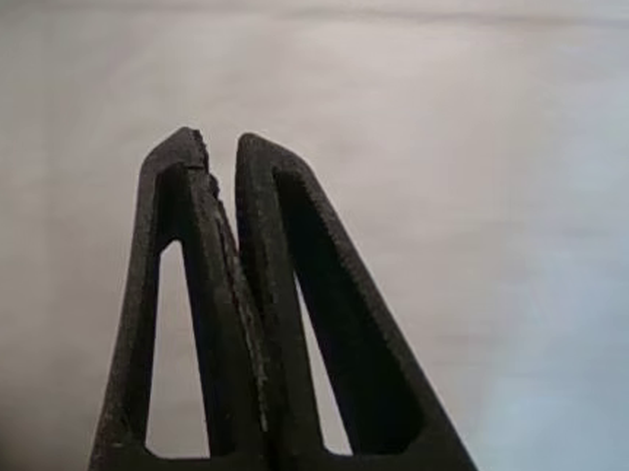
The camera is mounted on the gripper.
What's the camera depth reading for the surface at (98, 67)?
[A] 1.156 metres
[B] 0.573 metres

B

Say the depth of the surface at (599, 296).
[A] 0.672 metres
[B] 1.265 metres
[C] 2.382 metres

A

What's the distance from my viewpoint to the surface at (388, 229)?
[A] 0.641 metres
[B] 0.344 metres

A

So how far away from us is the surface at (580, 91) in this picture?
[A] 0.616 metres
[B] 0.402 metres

A

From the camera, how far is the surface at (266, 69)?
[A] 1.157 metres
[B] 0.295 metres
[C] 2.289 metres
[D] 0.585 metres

D

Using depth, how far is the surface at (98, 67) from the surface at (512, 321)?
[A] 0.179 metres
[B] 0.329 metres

B

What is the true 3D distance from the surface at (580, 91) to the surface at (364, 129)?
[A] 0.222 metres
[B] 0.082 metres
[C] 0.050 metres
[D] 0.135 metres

D

